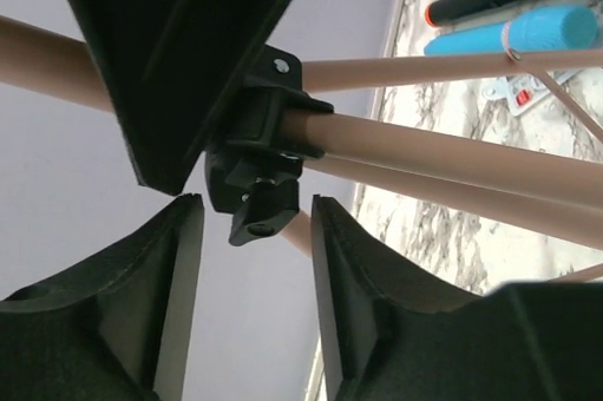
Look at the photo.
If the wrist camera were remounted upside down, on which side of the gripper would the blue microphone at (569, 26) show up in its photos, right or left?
left
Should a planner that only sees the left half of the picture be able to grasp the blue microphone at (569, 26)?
no
